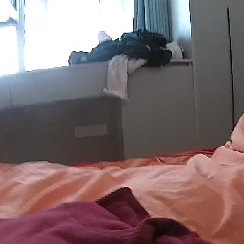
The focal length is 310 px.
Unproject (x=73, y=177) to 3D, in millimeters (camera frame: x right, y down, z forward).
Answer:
(-112, 123, 701)

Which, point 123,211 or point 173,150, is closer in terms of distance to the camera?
point 123,211

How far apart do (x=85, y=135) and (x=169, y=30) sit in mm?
1028

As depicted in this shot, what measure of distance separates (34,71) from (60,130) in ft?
2.039

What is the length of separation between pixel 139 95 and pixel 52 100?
52.9cm

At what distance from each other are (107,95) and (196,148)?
674mm

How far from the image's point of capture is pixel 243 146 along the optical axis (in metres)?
0.668

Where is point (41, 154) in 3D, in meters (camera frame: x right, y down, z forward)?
(-0.607, 0.227, 2.294)

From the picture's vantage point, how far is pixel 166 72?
1914mm

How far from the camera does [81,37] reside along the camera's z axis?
2497mm

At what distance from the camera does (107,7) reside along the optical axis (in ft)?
8.237

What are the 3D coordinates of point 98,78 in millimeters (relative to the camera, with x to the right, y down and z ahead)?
(-140, -264, 1863)

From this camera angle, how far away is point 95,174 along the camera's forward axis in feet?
2.310

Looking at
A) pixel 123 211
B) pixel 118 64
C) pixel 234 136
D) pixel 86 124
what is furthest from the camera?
pixel 86 124

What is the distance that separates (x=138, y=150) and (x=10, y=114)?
97.6cm

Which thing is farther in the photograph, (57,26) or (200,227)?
(57,26)

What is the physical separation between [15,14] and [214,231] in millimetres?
2385

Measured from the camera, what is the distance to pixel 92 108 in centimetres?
234.0

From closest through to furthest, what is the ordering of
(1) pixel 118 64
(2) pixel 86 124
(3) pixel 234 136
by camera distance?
(3) pixel 234 136, (1) pixel 118 64, (2) pixel 86 124

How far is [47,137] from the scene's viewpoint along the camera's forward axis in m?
2.293

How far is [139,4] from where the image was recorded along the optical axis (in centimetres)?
235.2

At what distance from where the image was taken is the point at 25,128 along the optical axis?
7.315 feet
